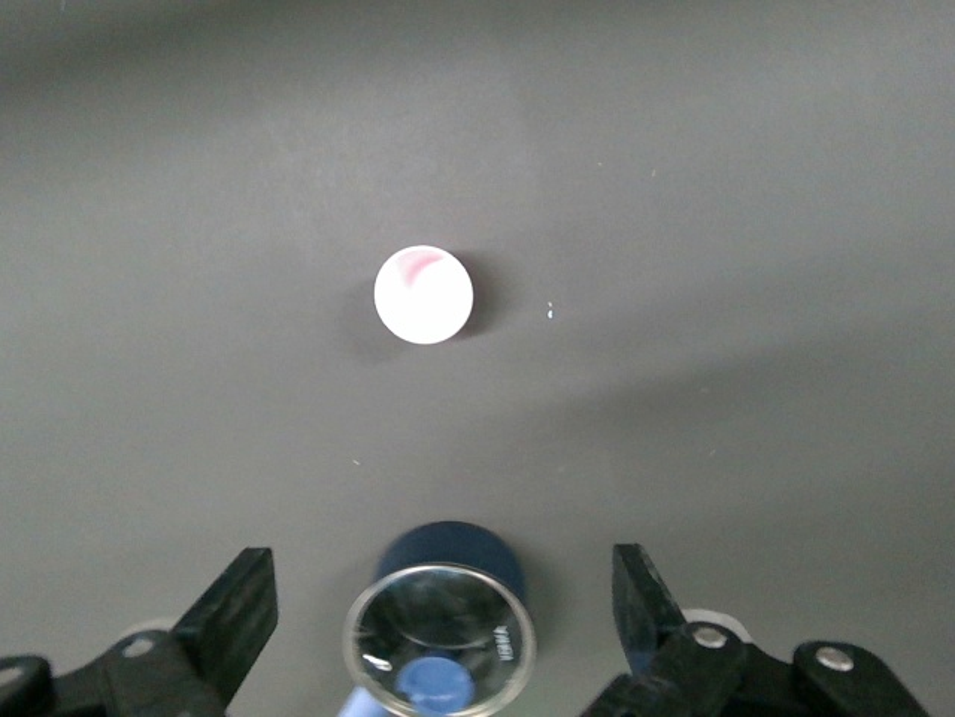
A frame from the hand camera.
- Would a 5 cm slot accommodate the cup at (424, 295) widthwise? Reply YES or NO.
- NO
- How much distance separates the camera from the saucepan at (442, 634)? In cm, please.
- 56.7 cm
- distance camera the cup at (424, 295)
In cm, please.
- 47.5 cm
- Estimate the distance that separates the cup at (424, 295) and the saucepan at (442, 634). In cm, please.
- 33.5 cm
